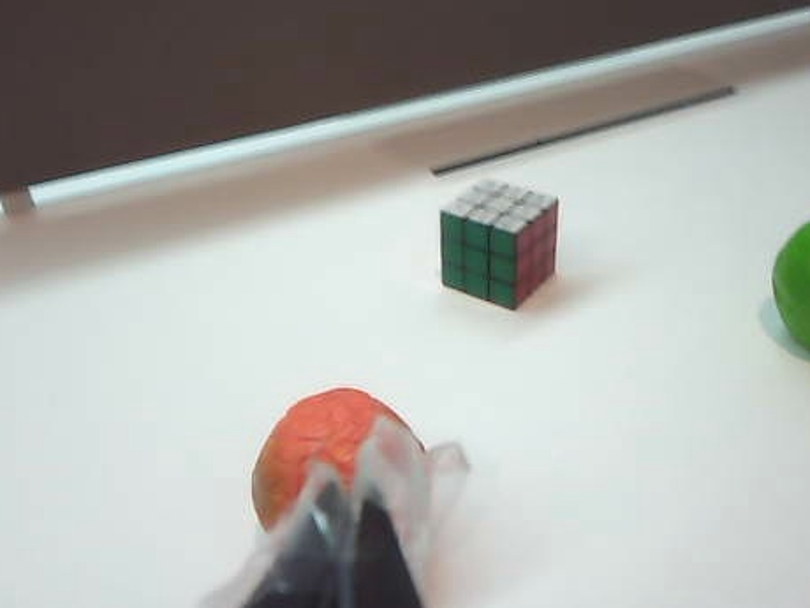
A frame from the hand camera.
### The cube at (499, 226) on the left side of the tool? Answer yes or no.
No

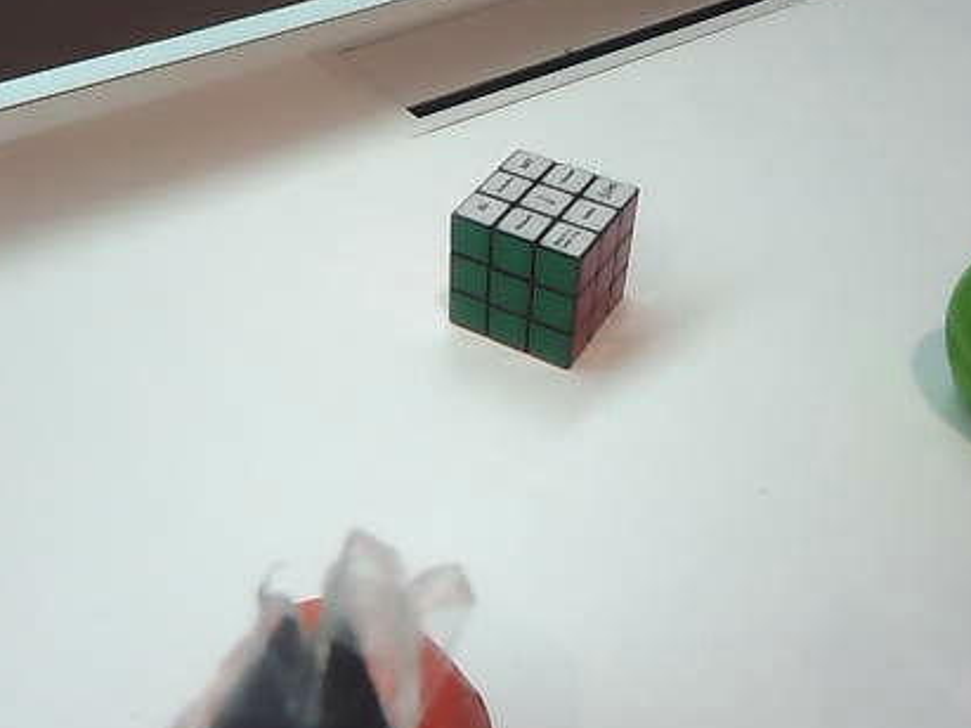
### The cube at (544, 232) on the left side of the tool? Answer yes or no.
No

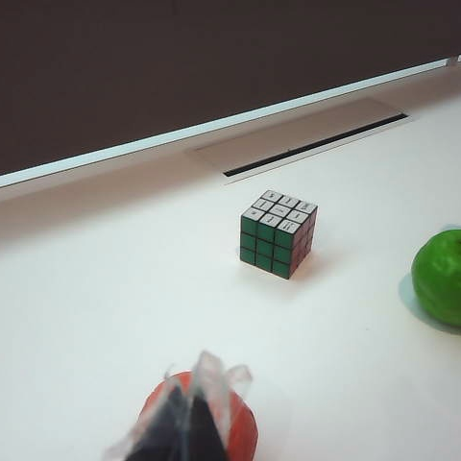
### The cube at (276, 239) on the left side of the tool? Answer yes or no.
No

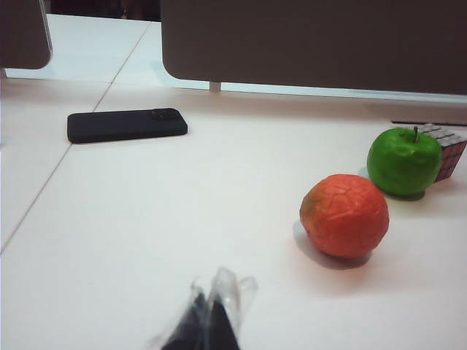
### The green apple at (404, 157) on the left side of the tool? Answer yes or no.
No

